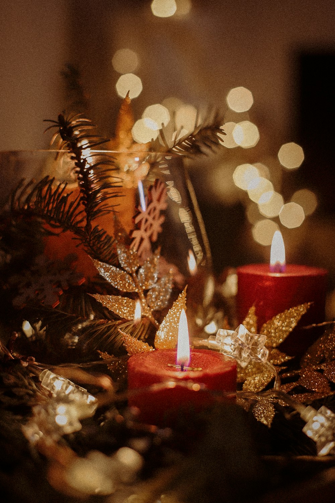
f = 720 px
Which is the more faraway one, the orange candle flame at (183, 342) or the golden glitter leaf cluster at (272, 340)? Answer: The more distant is the golden glitter leaf cluster.
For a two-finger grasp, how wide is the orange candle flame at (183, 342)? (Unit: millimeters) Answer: That'd be about 7 mm.
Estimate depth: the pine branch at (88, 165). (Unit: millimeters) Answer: 440 mm from the camera.
